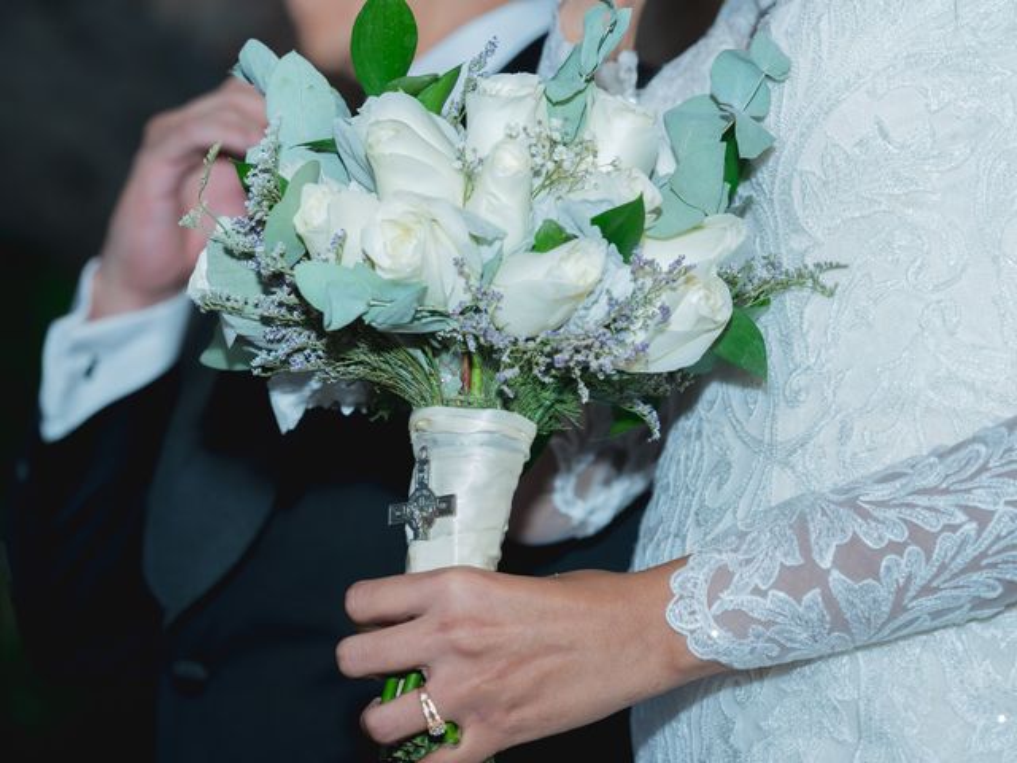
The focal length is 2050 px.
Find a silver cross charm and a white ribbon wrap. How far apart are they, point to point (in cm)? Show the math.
Silver cross charm: at (421, 503), depth ~ 93.2 cm
White ribbon wrap: at (472, 480), depth ~ 92.6 cm
Difference across the image ~ 2.6 cm
Depth difference = 93.2 - 92.6 = 0.6 cm
Straight-line distance = sqrt(difference across the image**2 + depth difference**2) = sqrt(2.6**2 + 0.6**2) = 2.7 cm
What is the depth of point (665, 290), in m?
0.906
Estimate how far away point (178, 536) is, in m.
1.386
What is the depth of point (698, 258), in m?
0.930
